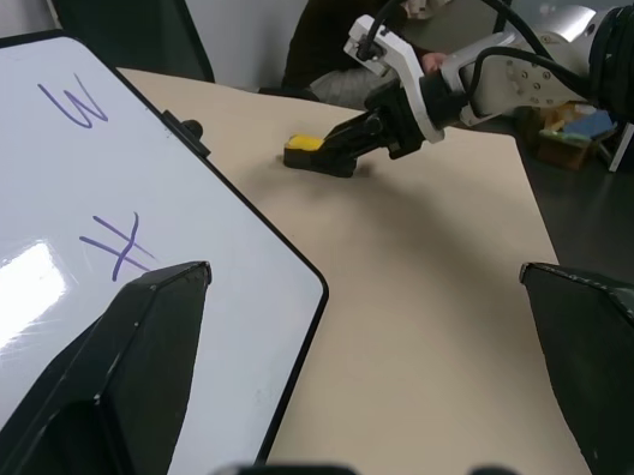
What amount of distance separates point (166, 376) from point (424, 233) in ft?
1.051

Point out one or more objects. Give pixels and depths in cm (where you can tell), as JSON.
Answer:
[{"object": "person", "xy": [347, 19]}, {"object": "eraser", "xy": [303, 143], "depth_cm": 46.5}]

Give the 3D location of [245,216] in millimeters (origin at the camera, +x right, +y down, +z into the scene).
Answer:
(-42, -13, 284)

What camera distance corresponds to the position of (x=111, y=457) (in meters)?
0.062

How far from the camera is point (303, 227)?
36.8 centimetres

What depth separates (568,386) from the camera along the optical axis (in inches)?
3.25

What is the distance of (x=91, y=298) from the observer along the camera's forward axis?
0.182m

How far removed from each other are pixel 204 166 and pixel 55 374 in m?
0.233

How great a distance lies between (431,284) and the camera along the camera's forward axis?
12.53 inches

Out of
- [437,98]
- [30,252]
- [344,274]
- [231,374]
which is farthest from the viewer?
[437,98]

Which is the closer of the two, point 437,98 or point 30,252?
point 30,252

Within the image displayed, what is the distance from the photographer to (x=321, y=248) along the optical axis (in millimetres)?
343

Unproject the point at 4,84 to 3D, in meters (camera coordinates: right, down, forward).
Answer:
(-0.137, -0.067, 0.207)

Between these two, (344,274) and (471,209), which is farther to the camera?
(471,209)

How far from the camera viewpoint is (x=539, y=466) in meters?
0.208

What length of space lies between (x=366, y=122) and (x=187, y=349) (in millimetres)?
356

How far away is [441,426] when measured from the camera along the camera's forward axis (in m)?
0.222

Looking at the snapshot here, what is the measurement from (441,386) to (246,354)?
10.2cm
